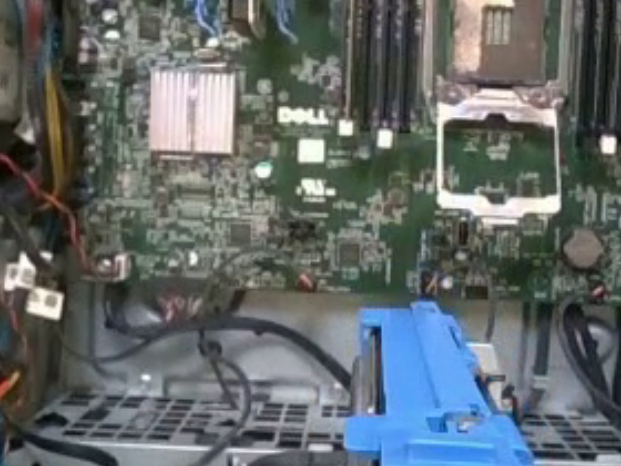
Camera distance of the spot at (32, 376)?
Roughly 0.434 meters.

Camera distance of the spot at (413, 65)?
Roughly 0.459 meters.

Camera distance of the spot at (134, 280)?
Roughly 0.478 meters.

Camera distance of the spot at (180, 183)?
Roughly 0.472 meters.

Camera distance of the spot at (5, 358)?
Roughly 0.346 meters.

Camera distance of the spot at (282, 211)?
Roughly 0.470 meters.

